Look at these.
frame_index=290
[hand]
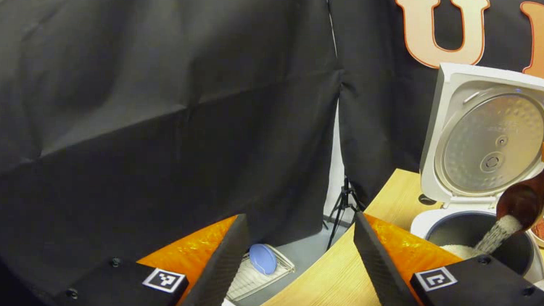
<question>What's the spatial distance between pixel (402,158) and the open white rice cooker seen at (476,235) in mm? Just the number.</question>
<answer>684</answer>
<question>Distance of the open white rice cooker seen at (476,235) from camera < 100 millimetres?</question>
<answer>no</answer>
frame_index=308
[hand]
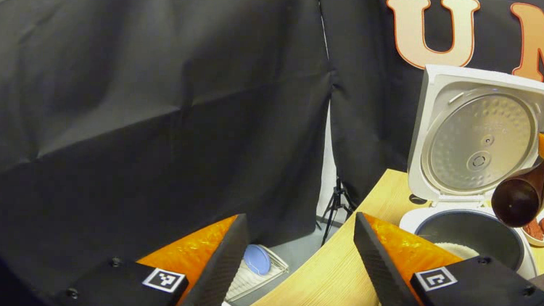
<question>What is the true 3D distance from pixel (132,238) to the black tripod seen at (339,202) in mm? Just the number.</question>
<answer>1068</answer>
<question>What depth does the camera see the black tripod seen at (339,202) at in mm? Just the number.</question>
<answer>1260</answer>
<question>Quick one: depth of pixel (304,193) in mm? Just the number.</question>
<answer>1175</answer>
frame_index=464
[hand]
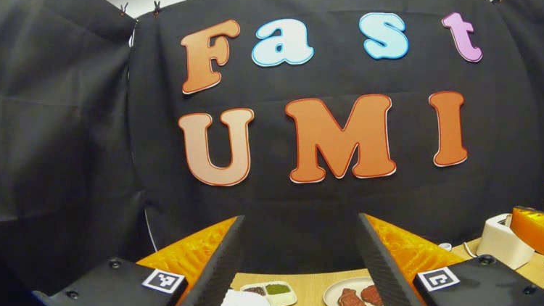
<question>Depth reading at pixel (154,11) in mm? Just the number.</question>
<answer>994</answer>
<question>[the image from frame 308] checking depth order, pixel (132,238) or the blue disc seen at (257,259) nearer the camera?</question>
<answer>pixel (132,238)</answer>
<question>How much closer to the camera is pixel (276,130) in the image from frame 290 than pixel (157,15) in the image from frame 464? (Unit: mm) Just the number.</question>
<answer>234</answer>
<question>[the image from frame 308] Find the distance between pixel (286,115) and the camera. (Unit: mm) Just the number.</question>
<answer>818</answer>
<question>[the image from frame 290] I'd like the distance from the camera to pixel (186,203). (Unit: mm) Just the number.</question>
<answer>591</answer>
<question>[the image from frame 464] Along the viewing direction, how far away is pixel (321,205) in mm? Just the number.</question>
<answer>746</answer>
